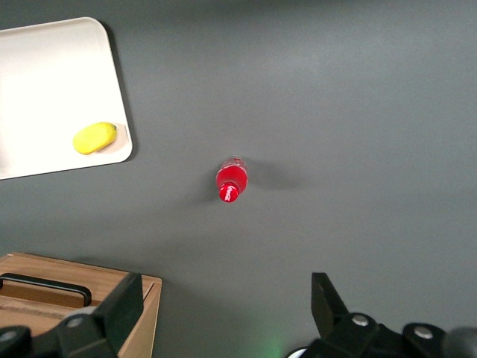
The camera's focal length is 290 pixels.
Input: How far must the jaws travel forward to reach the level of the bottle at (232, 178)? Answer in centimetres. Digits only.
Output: 28.0
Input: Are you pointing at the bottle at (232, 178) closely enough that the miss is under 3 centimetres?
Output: yes
